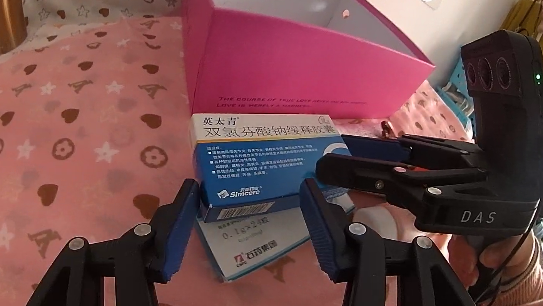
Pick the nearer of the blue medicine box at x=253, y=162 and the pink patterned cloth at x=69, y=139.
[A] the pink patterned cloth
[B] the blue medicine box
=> [B]
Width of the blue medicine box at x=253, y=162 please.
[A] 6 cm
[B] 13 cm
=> [A]
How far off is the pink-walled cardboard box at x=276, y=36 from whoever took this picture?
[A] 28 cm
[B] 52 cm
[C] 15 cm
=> [C]
